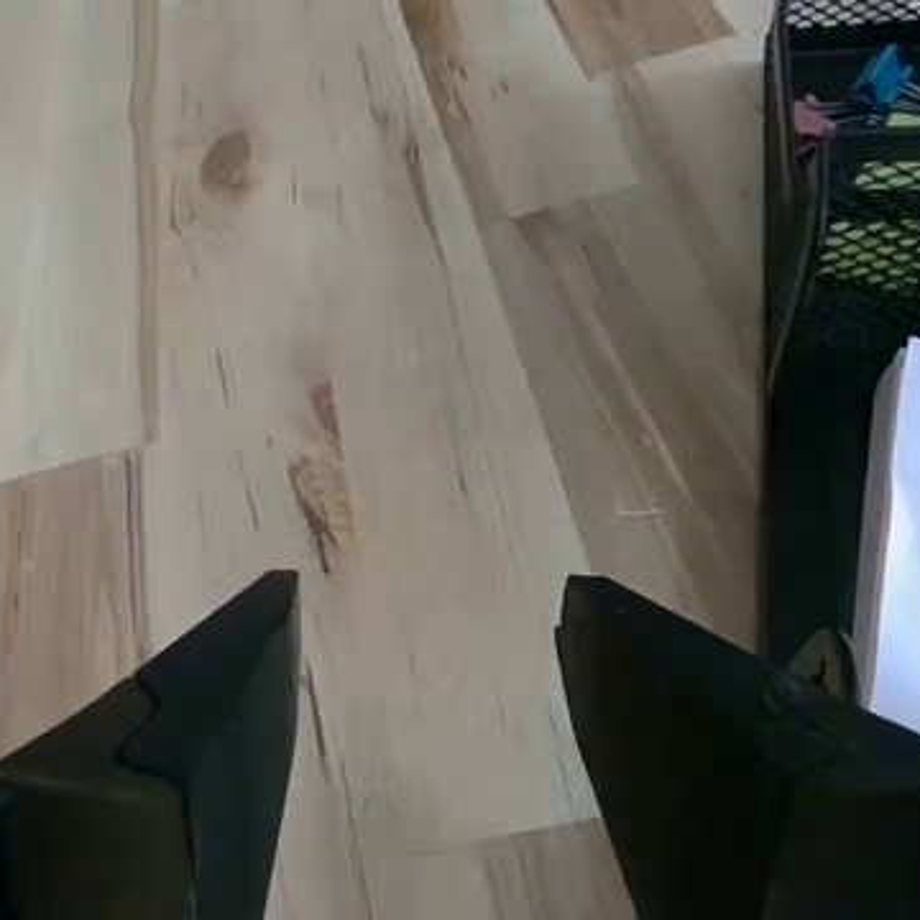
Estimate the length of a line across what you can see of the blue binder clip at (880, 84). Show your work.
True span ≈ 1.5 cm
Opposite edges: (858, 107), (902, 63)
Span in pixels = sqrt((902 - 858)^2 + (107 - 63)^2) = 62 px
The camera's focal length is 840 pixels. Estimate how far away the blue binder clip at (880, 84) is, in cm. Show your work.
Distance = focal length * true span / span in pixels = 840 * 1.5 / 62 = 20.3 cm
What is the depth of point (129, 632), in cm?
17.6
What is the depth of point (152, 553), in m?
0.18
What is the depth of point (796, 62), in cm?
21.5
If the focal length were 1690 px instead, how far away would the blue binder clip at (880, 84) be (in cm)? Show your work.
Distance = focal length * true span / span in pixels = 1690 * 1.5 / 62 = 40.9 cm
